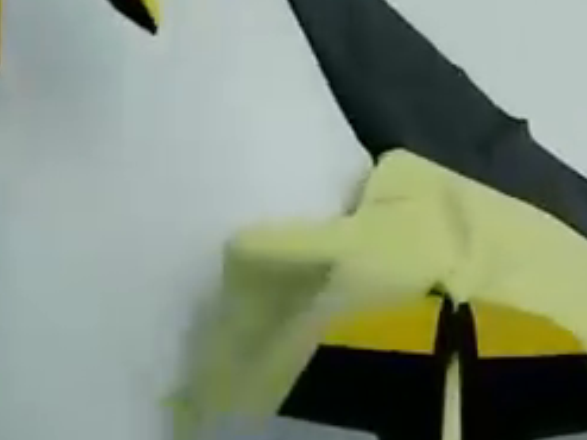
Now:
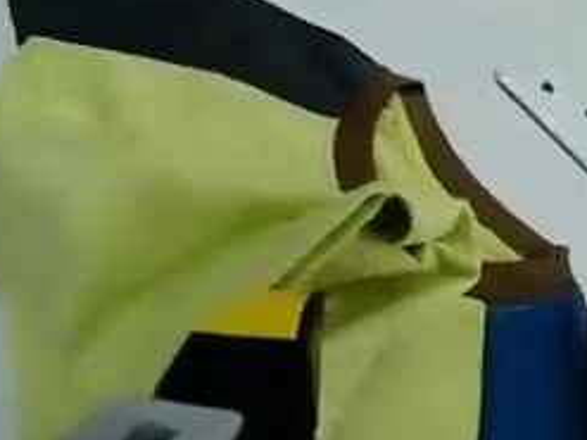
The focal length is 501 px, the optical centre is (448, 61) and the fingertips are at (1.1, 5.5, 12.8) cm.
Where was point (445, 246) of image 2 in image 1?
out of view
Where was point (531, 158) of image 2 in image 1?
out of view
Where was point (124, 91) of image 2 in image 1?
[473, 210]
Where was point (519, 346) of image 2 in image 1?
out of view
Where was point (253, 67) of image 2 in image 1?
[555, 205]
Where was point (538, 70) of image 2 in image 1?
out of view
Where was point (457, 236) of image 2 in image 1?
out of view
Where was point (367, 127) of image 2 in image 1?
out of view
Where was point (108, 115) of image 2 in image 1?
[467, 227]
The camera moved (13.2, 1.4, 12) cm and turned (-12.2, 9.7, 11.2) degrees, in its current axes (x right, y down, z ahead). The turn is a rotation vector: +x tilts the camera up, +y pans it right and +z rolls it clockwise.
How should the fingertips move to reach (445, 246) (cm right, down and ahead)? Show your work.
Match in image 1: out of view, so can't triangulate
Depth ~ 16.8 cm
Right of the camera ~ -0.1 cm
Down from the camera ~ 6.5 cm
From the fingertips = (right, down, depth) - fingertips = (-0.1, 6.5, 16.8) - (1.1, 5.5, 12.8) = (-1.2, 1.0, 4.0) cm
Between the fingers? no
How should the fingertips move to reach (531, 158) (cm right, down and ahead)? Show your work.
Match in image 1: out of view, so can't triangulate
Depth ~ 27.7 cm
Right of the camera ~ 4.7 cm
Down from the camera ~ 5.5 cm
From the fingertips = (right, down, depth) - fingertips = (4.7, 5.5, 27.7) - (1.1, 5.5, 12.8) = (3.6, 0.0, 14.9) cm
Between the fingers? no
